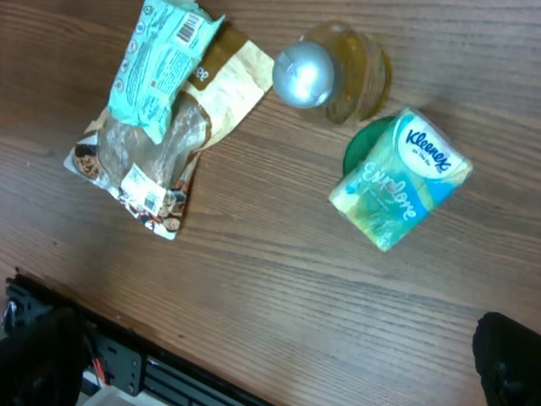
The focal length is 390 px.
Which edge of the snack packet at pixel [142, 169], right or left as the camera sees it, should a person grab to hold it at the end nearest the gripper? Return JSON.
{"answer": "right"}
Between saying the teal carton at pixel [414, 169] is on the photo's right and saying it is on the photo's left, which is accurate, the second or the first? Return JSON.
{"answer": "the first"}
